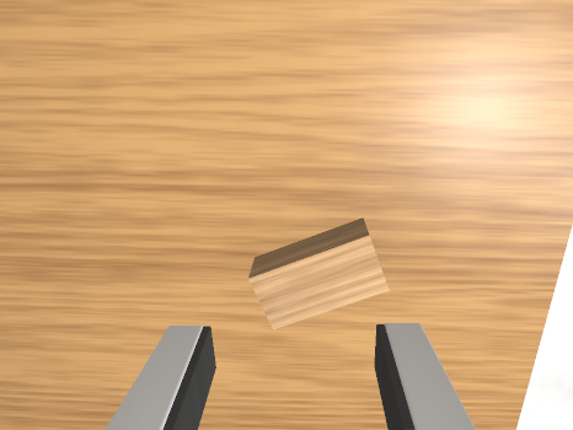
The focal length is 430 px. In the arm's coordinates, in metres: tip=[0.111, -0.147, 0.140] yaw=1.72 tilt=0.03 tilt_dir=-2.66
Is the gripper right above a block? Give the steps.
Block: at (317, 274)
Spot straight below the gripper: (304, 181)
Error right in the picture ≈ 0.007 m
Error up in the picture ≈ -0.050 m
Picture right, in the arm's axes = (cos(yaw), sin(yaw)) = (cos(1.72), sin(1.72)) = (-0.149, 0.989)
Picture up, in the arm's axes = (-sin(yaw), cos(yaw)) = (-0.989, -0.149)
Move = error right * picture right + error up * picture up = 0.007 * (-0.149, 0.989) + (-0.050) * (-0.989, -0.149) = (0.048, 0.014) m
New position = tip + move = (0.111, -0.147) + (0.048, 0.014) = (0.159, -0.133) m
Length of the move = sqrt(0.048^2 + 0.014^2) = 0.050 m
Lined up (within 0.02 m)? 0.050 >= 0.02, so no
